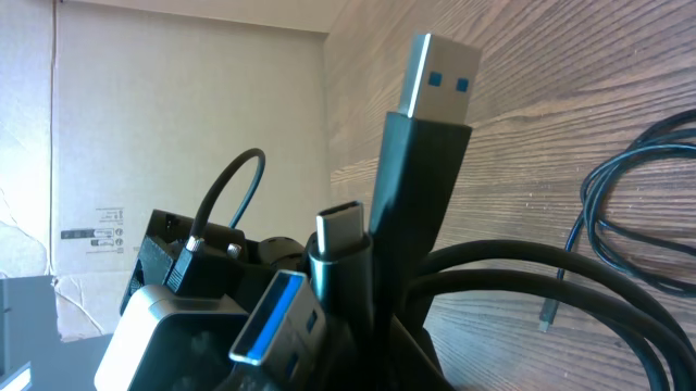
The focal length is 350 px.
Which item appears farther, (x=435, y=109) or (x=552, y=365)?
(x=552, y=365)

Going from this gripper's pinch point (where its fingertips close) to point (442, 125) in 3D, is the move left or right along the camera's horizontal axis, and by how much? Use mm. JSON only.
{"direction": "right", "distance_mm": 25}

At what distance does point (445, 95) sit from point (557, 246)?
285 mm

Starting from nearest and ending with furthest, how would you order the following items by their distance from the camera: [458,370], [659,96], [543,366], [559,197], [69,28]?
[659,96] < [559,197] < [543,366] < [458,370] < [69,28]

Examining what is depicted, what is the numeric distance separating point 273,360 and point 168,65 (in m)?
0.953

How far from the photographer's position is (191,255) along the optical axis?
12.8cm

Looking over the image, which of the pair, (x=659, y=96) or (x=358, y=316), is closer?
(x=358, y=316)

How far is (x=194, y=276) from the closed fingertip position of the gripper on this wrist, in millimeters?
63

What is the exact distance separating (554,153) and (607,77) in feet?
0.234

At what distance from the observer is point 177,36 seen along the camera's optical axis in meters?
0.863

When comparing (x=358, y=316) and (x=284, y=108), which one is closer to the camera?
(x=358, y=316)

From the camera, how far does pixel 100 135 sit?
788mm

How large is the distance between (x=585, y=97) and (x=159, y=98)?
86.1cm

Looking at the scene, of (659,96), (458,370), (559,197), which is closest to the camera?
(659,96)

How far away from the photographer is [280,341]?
2.73 inches

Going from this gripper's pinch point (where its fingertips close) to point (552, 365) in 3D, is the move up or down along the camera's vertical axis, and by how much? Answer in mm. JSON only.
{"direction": "down", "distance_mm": 122}

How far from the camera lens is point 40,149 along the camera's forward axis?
0.747m

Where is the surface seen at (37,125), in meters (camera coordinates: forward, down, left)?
(0.747, -0.146, 0.657)

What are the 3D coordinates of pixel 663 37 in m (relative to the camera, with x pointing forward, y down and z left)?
(0.231, -0.103, -0.210)

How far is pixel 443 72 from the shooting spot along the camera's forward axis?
8.7 centimetres

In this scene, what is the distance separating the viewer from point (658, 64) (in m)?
0.234

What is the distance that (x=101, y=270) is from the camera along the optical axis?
0.781 meters

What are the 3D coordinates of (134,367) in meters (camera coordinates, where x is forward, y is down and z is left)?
(0.115, 0.057, 0.069)

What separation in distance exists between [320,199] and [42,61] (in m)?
0.693

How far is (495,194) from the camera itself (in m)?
0.382

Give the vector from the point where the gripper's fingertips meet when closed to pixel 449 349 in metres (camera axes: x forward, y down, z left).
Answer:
(0.375, 0.174, -0.140)

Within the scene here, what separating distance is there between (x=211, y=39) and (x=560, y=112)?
0.854m
